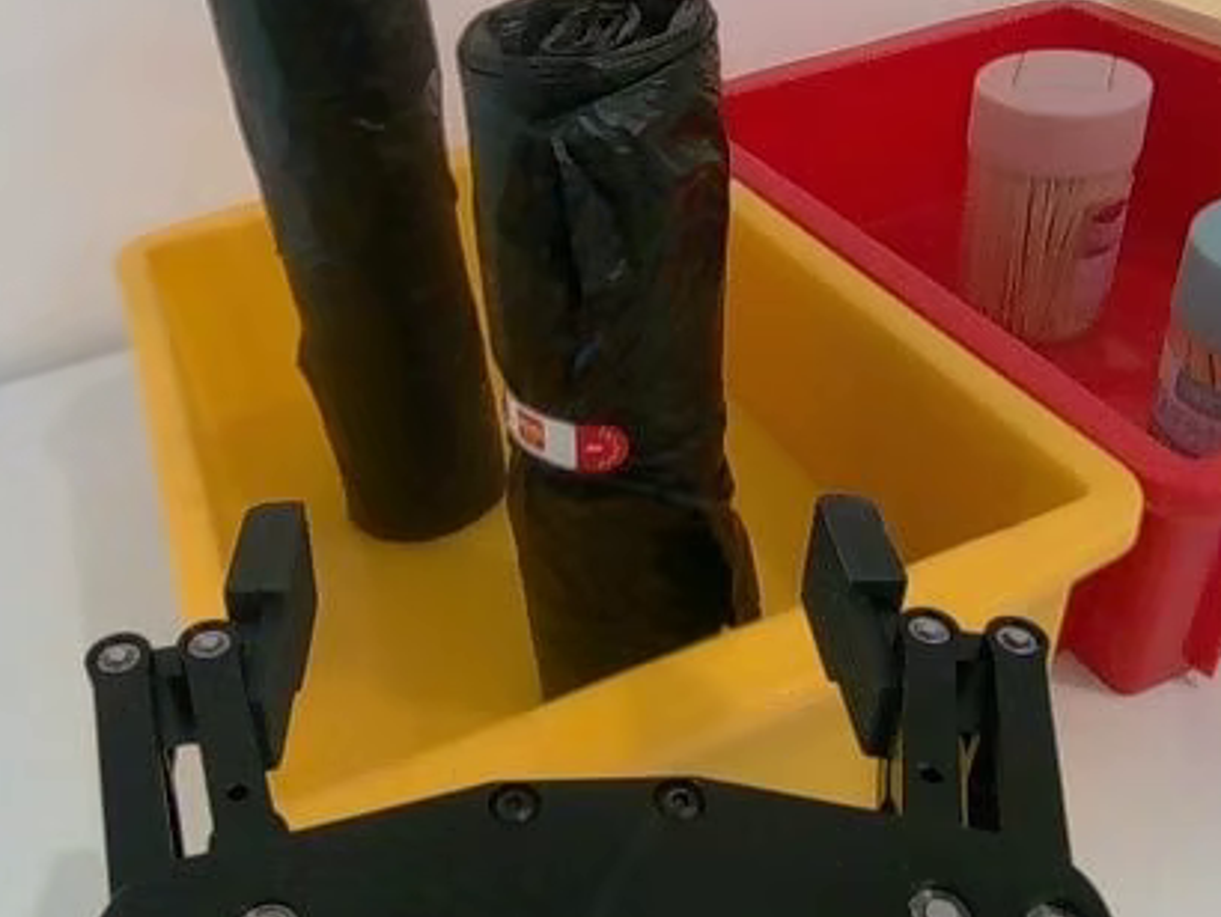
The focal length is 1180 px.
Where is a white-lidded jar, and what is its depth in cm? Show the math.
Location: (1058, 120)
Opposite edges: (968, 182), (1127, 206)
Size in pixels = sqrt((1127 - 968)^2 + (206 - 182)^2) = 161 px
Actual size ≈ 4.6 cm
Depth = focal length * actual size / size in pixels = 1180 * 4.6 / 161 = 33.7 cm
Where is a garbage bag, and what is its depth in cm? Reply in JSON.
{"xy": [323, 22], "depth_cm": 24.1}
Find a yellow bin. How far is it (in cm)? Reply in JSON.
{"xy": [853, 397], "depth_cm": 29.5}
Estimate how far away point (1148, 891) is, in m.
0.23
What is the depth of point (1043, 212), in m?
0.34
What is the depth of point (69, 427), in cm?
40.8
